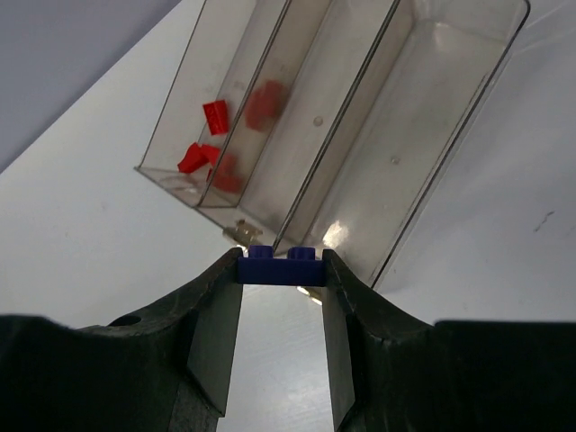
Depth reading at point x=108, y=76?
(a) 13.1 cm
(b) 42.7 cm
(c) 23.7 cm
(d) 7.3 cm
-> b
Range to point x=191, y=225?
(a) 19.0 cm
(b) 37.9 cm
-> b
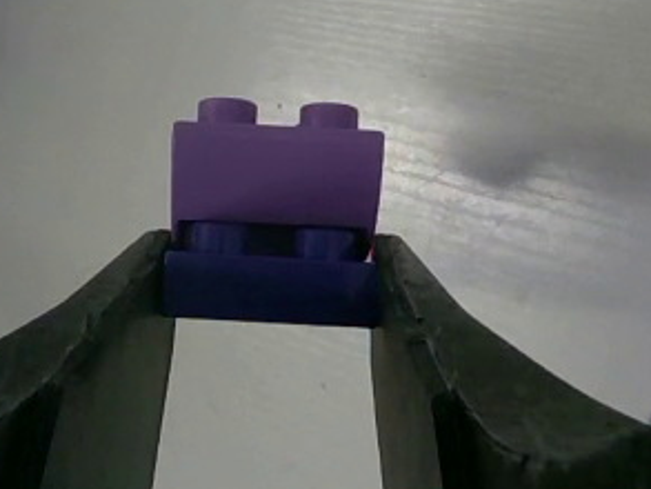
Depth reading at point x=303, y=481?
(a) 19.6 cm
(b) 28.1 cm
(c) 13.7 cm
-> b
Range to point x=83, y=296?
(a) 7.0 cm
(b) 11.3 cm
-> b
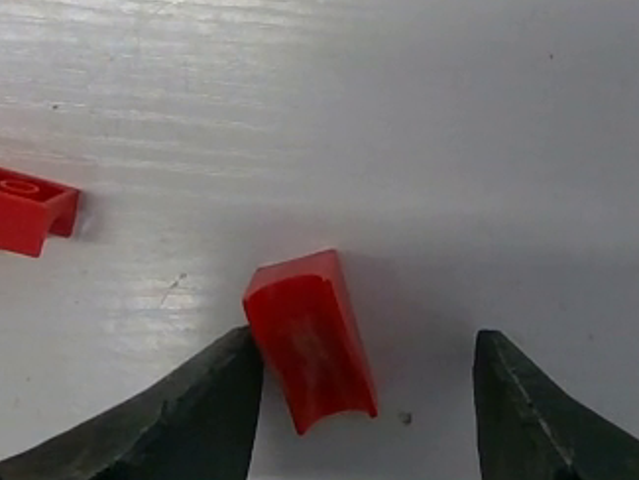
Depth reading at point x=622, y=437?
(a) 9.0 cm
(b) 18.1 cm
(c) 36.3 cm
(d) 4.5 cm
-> a
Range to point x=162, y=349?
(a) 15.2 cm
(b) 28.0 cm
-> a
